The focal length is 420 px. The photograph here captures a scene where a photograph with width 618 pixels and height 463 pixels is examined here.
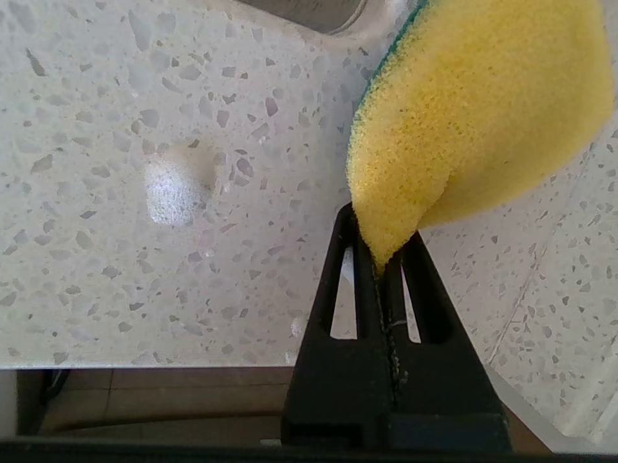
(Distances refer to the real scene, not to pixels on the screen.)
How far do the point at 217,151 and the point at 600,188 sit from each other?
0.479 feet

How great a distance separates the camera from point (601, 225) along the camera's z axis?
0.16m

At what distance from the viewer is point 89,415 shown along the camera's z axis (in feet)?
3.50

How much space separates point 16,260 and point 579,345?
0.651 ft

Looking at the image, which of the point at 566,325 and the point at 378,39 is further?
the point at 566,325

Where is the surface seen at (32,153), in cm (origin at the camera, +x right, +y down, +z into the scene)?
(-6.1, -1.7, 9.6)

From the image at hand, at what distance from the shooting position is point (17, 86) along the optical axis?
9.0 centimetres

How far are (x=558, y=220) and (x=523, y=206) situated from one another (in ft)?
0.07

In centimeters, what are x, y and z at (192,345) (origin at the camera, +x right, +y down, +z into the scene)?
(-3.6, 3.5, 13.0)

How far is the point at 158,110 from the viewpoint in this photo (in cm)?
10.1

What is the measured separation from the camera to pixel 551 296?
16.8 centimetres

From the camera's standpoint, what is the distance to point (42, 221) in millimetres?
102

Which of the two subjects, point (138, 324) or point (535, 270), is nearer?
point (138, 324)

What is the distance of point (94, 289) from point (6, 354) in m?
0.03

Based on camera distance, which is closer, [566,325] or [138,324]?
[138,324]

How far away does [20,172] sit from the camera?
9.6cm

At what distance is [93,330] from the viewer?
0.389 feet

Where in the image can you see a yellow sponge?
(480, 108)
